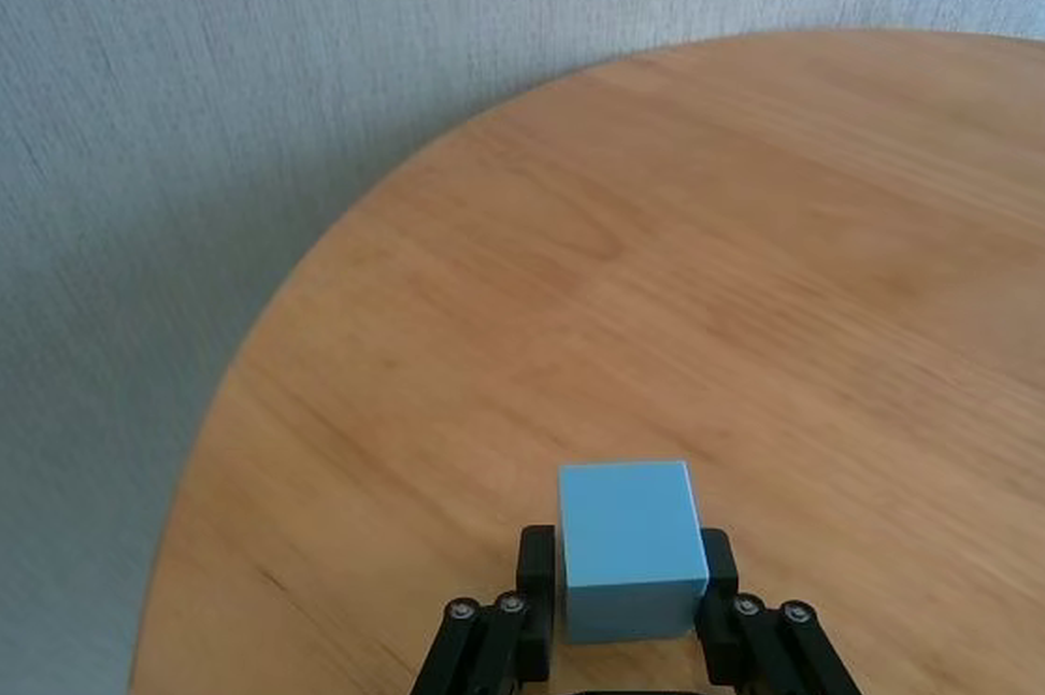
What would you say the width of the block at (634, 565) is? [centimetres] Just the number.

3

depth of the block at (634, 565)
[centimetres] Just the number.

15

